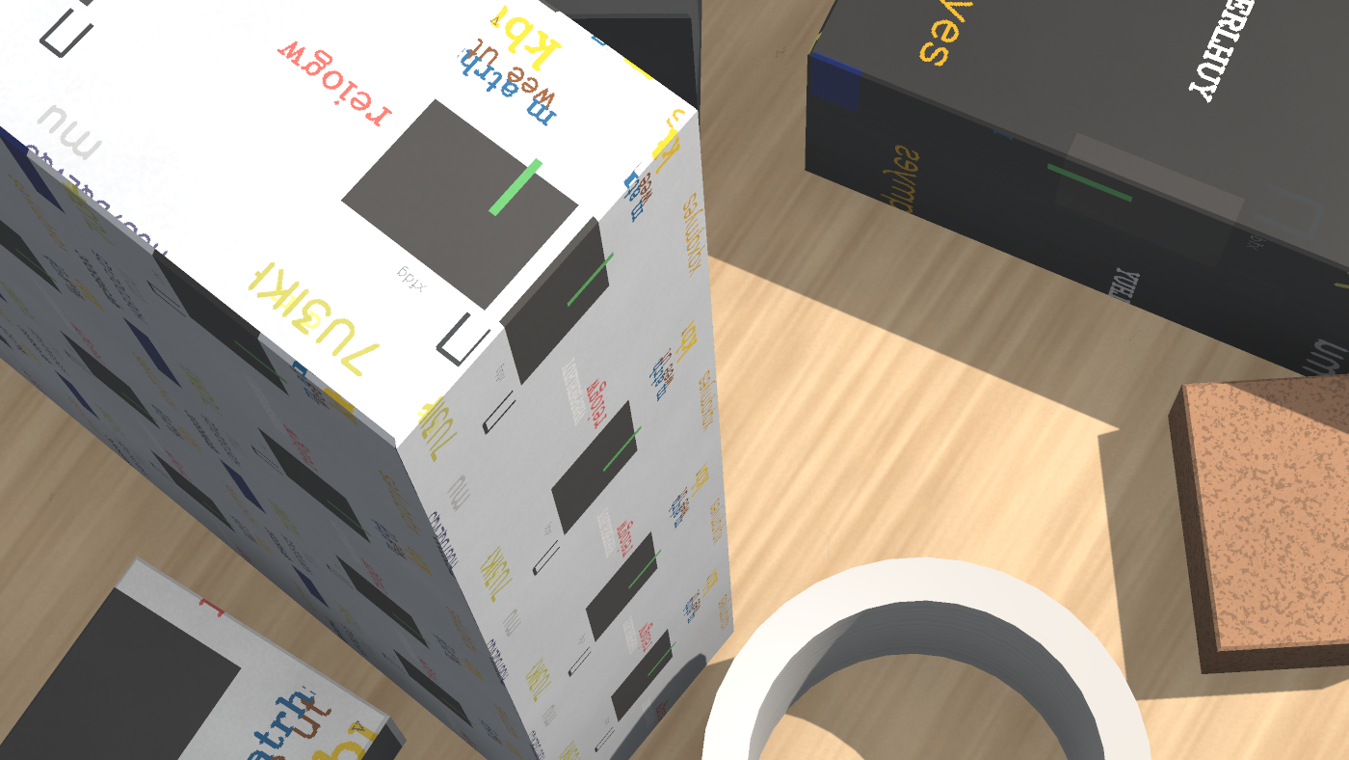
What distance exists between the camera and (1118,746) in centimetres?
51.6

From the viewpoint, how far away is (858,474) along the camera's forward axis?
59.0cm

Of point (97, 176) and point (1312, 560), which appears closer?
point (97, 176)

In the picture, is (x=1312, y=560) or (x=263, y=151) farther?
(x=1312, y=560)

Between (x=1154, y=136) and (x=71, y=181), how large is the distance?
0.974 feet

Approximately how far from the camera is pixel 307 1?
0.33 meters

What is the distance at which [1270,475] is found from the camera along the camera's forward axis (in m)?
0.56

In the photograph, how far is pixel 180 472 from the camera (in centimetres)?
52.3

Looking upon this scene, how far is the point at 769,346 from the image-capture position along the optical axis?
602 millimetres

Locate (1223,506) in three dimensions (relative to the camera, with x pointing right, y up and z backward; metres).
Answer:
(0.126, -0.029, -0.558)

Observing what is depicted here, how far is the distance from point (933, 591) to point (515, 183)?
23.8cm

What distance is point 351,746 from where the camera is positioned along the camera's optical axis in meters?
0.54

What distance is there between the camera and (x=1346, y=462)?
561 millimetres

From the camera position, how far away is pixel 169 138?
12.61 inches

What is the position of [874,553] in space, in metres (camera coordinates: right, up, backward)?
(0.048, -0.041, -0.583)

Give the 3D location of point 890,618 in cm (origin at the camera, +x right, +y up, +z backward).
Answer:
(4.8, -5.3, -54.2)

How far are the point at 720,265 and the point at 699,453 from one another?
17.7 centimetres

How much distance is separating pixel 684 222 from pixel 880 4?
231 millimetres

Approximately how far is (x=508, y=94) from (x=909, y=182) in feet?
0.94

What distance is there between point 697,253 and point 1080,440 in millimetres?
252

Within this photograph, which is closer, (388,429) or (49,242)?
(388,429)

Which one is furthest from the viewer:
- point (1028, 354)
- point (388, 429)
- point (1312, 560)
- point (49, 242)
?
point (1028, 354)

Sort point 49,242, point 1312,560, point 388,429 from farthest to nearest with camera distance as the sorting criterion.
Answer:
point 1312,560
point 49,242
point 388,429
